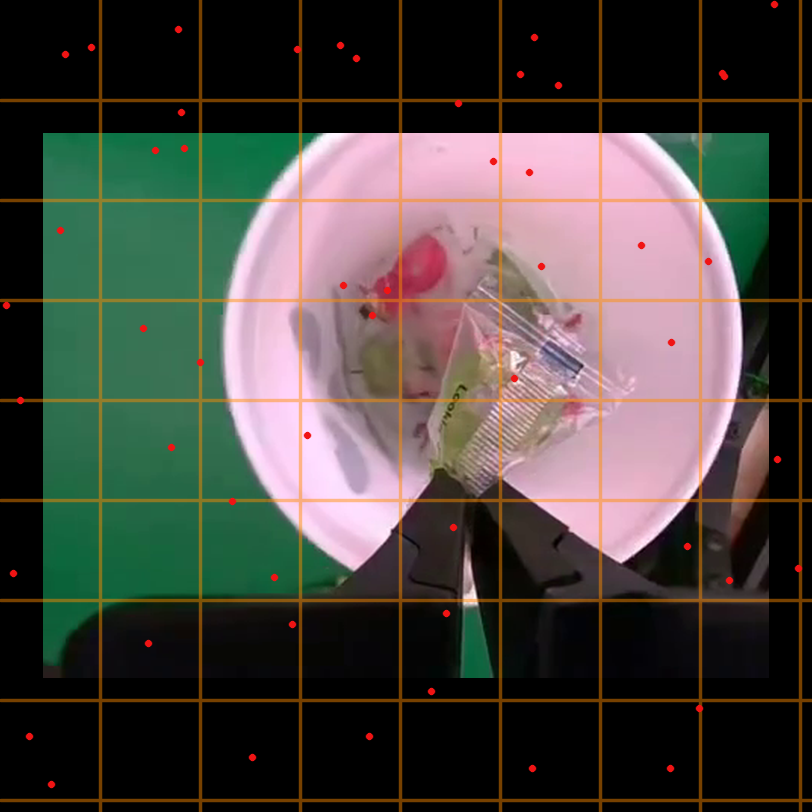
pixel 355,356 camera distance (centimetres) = 24
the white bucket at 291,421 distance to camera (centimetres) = 18
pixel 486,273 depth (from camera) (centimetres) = 23
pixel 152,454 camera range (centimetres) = 27
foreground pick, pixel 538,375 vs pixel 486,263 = pixel 538,375
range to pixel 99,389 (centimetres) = 27
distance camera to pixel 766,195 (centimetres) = 23
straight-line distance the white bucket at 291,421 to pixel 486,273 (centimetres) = 12
